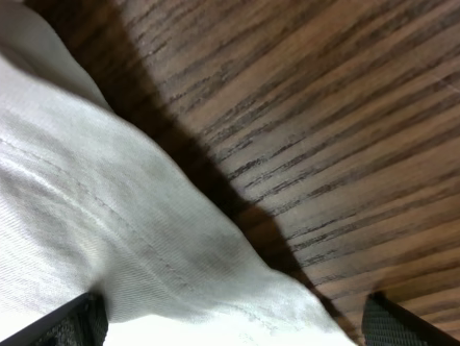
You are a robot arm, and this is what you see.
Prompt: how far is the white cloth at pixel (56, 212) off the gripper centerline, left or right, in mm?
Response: 40 millimetres left.

